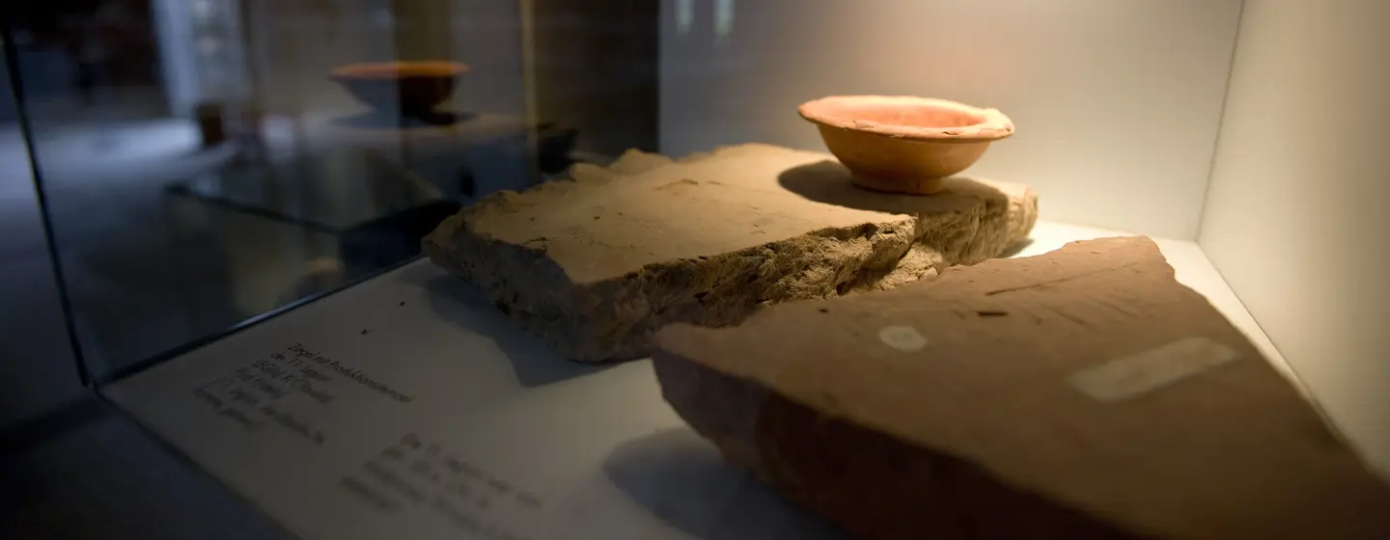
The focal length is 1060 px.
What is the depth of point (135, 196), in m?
0.563
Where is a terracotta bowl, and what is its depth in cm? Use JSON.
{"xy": [903, 138], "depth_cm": 59.8}
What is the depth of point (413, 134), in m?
0.732
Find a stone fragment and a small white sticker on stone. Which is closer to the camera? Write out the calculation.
Stone fragment: at (708, 240), depth ≈ 56.0 cm
Small white sticker on stone: at (1152, 369), depth ≈ 41.0 cm
Compare the depths: 41.0 < 56.0
Closer: small white sticker on stone
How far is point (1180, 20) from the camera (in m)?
0.676
